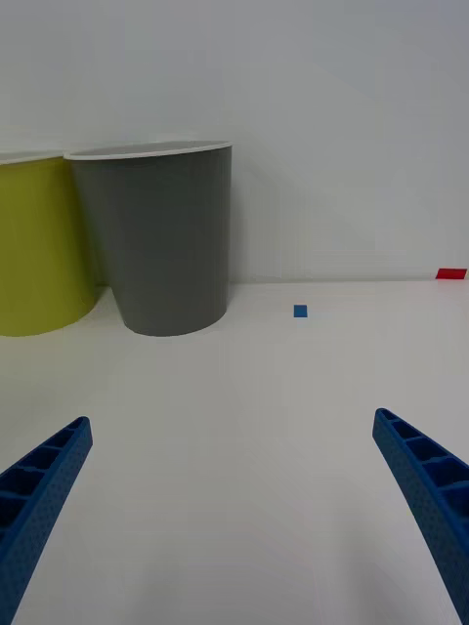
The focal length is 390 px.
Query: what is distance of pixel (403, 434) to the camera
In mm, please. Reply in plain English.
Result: In camera coordinates, pixel (403, 434) has a depth of 138 mm.
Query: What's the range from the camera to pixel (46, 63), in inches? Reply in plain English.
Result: Pixel (46, 63) has a depth from the camera of 22.1 in.
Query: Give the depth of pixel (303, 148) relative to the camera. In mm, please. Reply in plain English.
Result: From the lens, pixel (303, 148) is about 552 mm away.
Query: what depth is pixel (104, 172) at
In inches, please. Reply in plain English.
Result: The z-distance from the camera to pixel (104, 172) is 17.0 in.
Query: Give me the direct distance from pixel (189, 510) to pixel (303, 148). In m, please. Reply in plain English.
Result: Going straight from pixel (189, 510) to pixel (303, 148) covers 0.488 m.
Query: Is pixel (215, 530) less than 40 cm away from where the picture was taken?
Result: yes
